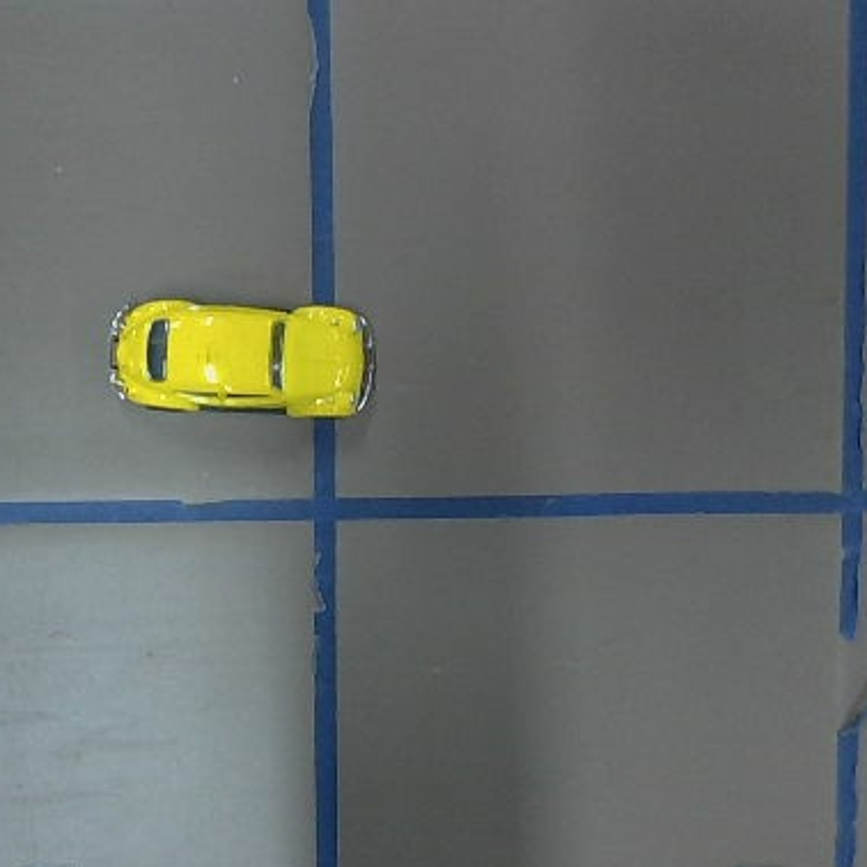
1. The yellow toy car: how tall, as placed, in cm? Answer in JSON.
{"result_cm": 3.0}
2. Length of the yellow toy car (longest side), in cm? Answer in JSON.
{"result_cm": 11.1}
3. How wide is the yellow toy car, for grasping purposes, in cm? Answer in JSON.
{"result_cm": 4.2}
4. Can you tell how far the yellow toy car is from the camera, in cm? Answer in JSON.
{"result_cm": 43.8}
